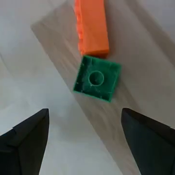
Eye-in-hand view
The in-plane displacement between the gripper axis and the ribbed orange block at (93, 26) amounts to 0.01 metres to the right and 0.06 metres up.
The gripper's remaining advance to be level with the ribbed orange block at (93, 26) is 0.04 metres.
